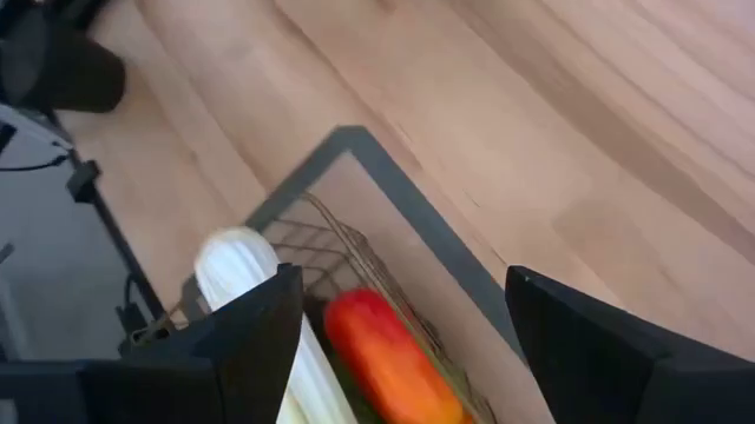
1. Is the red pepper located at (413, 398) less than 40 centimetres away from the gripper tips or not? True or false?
true
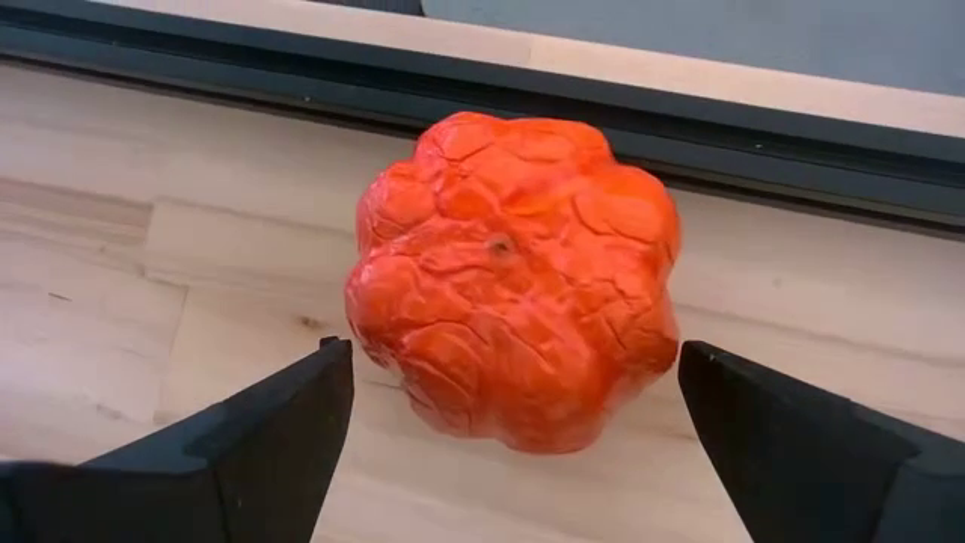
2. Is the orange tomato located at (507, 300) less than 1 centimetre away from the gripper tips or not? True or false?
false
